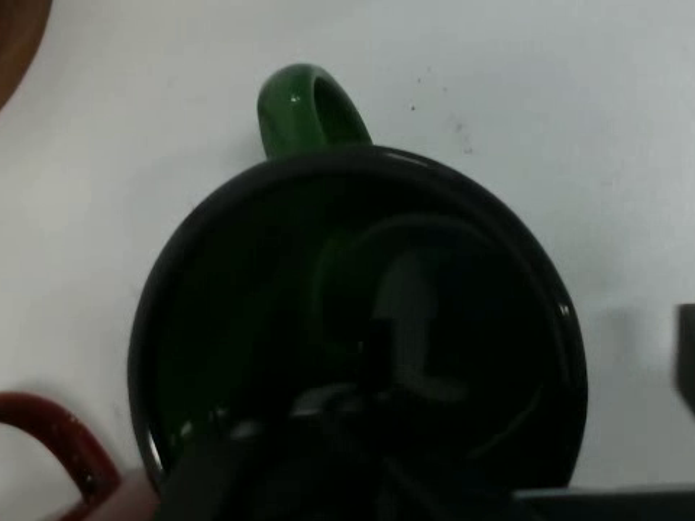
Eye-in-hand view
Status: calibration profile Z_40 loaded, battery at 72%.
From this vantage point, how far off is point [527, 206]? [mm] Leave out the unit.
233

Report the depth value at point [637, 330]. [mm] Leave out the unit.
227

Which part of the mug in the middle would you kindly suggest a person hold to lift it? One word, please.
Handle

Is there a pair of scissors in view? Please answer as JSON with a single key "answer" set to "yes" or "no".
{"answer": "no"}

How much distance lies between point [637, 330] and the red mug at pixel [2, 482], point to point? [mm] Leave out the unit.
193

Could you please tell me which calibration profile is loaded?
Profile Z_40

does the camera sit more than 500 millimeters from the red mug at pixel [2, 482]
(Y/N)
N

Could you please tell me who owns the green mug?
I'm sorry, but I can't tell who owns it from a photo.

